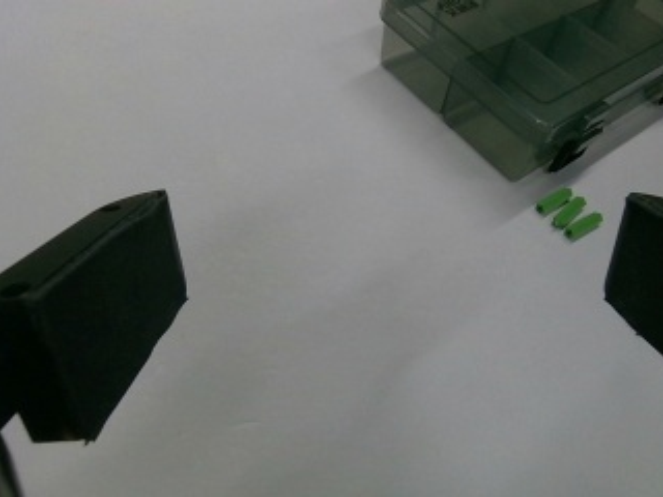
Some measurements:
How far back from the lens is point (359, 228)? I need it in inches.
9.0 inches
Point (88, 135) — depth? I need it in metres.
0.254 metres
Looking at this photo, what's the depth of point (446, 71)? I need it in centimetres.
24.5 centimetres
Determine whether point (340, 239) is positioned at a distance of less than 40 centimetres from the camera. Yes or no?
yes
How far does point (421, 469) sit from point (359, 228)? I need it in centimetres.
11.3 centimetres
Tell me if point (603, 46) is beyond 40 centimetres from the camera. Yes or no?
no
